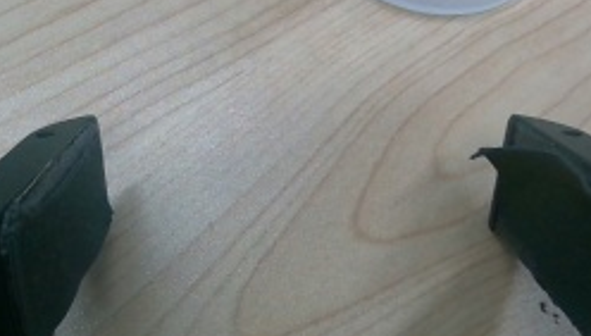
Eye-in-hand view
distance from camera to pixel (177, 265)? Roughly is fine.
Maybe 10 cm.
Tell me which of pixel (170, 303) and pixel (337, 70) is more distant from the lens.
Pixel (337, 70) is farther.
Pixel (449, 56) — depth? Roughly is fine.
Pixel (449, 56) sits about 12 cm away.
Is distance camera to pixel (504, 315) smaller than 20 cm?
Yes.
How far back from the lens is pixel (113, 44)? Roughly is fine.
Close to 12 cm.
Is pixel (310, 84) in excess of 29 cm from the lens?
No.
